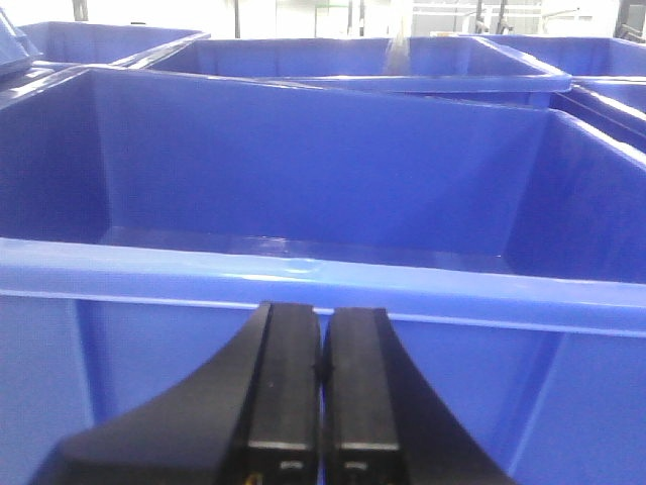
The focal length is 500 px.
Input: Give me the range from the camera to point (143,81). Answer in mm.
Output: 481 mm.
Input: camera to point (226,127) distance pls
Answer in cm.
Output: 49.8 cm.
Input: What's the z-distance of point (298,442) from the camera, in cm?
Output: 7.4 cm.
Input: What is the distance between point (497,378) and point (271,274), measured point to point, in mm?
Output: 105 mm.
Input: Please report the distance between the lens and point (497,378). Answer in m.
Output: 0.208 m.
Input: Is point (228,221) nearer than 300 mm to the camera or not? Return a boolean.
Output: False
